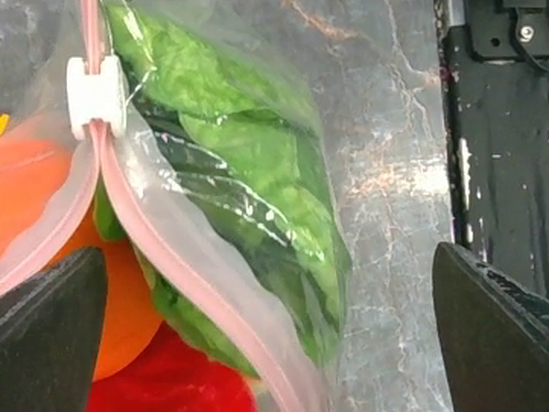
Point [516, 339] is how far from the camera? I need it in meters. Around 0.098 m.
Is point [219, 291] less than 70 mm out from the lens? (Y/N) N.
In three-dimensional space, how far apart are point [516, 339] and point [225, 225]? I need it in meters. Around 0.061 m.
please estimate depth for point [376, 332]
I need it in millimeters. Around 413 mm.
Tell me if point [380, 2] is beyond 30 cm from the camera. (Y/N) Y.
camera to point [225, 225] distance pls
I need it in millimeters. Around 134 mm.
